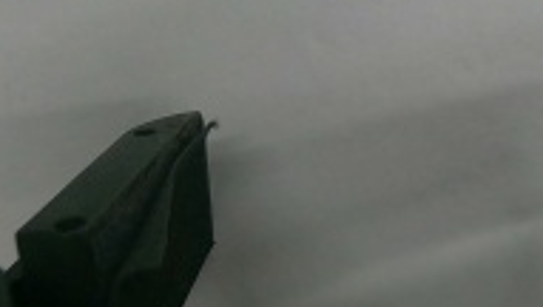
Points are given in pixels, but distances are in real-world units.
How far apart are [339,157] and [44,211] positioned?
0.05 m

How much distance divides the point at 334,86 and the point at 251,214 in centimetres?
2.6

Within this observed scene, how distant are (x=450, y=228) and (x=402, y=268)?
0.01m

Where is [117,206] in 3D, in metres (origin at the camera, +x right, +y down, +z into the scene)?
(-0.016, 0.006, 0.070)

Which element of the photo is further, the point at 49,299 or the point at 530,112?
the point at 530,112

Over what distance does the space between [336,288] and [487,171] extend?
34 millimetres

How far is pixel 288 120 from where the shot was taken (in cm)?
10.9

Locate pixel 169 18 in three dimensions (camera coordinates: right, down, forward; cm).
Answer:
(-1.7, -2.3, 10.8)

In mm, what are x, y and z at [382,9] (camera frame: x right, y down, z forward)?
(20, -25, 107)

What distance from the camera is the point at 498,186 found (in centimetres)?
10.9

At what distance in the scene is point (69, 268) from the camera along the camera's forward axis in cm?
6.6

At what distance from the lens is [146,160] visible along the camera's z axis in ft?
0.26

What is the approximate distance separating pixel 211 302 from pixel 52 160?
0.04m

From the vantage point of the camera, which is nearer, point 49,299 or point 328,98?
point 49,299

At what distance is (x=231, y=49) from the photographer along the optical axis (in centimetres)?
10.8

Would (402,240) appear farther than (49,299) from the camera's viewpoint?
Yes

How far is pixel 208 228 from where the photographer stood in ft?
0.36

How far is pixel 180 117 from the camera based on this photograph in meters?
0.10

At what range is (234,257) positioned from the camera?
0.11m

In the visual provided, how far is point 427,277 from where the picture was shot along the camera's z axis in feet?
0.36

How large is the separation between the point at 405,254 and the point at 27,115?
68 millimetres
